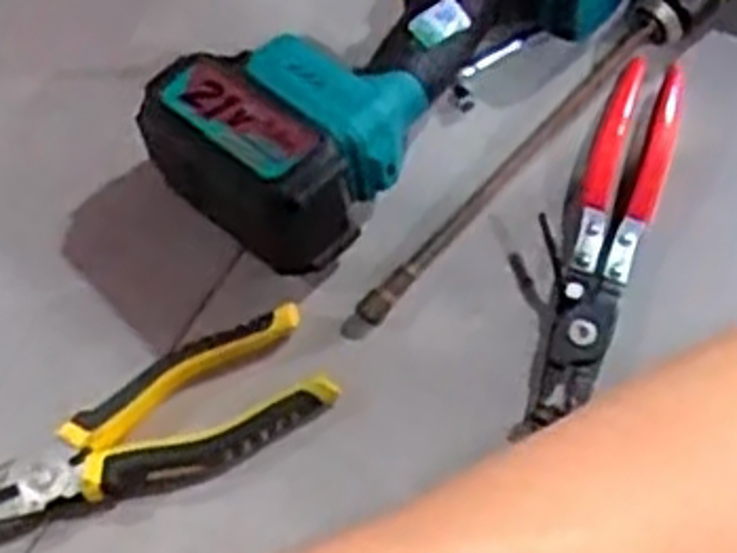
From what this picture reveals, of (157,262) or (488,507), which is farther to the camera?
(157,262)

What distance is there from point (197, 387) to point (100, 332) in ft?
0.188

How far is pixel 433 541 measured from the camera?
0.697 ft

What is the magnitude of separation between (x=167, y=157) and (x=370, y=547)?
451 mm

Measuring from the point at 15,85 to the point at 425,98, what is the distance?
0.228 meters

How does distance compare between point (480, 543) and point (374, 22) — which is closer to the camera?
point (480, 543)

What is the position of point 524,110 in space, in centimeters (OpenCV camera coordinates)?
(7.9, -8.4, 67.8)

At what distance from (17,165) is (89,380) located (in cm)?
12.9

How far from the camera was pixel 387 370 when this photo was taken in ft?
2.115

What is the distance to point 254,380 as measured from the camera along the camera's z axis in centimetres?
64.9

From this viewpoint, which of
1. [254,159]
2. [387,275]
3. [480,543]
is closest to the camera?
[480,543]

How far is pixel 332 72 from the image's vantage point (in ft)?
1.976

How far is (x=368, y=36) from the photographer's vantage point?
689mm

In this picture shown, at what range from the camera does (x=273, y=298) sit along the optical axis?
650 mm

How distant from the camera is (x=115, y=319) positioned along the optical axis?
66.1 cm

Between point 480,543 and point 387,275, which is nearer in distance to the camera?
point 480,543

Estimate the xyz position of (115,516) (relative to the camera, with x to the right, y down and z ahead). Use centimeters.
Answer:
(-11.6, 10.9, 62.1)

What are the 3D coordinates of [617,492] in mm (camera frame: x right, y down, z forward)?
(41, 36, 223)

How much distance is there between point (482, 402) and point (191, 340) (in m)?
0.141

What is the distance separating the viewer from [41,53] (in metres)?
0.717

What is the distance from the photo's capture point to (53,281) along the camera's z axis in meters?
0.671

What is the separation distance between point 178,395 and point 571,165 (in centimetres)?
21.9

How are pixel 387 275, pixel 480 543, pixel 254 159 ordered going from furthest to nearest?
pixel 387 275, pixel 254 159, pixel 480 543
